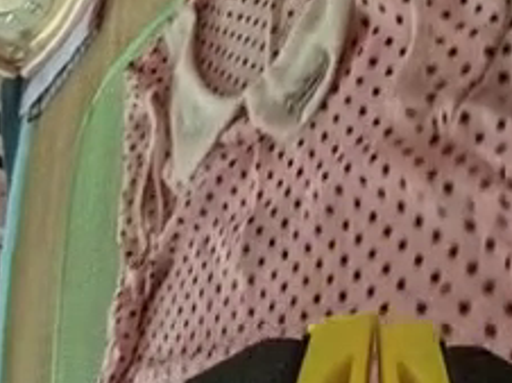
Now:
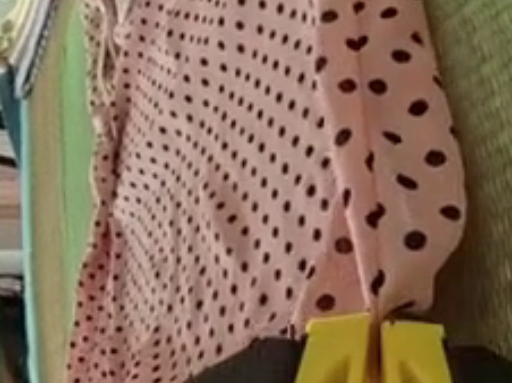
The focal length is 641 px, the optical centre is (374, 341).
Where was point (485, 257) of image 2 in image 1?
out of view
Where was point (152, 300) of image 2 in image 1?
out of view
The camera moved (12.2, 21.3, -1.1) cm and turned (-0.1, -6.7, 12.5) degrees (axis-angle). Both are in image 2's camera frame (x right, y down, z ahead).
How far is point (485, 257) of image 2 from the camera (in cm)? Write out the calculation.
Same point in image 1: out of view, so can't triangulate
Estimated depth ≈ 22.1 cm
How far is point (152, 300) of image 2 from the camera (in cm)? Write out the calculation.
Same point in image 1: out of view, so can't triangulate
Estimated depth ≈ 49.4 cm
